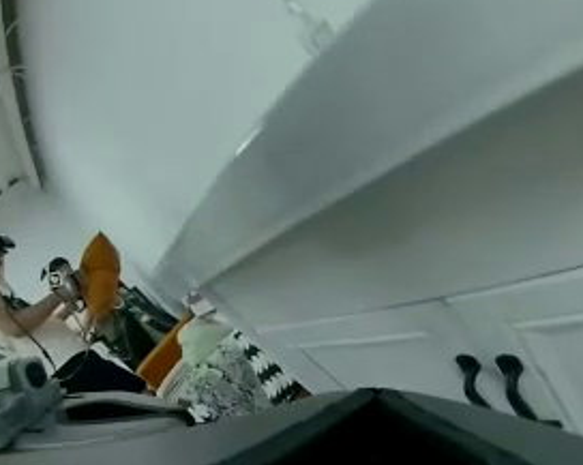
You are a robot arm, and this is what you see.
The spot at pixel (404, 73) has a depth from the camera of 0.08 meters.
The spot at pixel (226, 363) has a depth from the camera of 0.77 meters.
The spot at pixel (178, 258) has a depth from the camera of 0.32 meters.
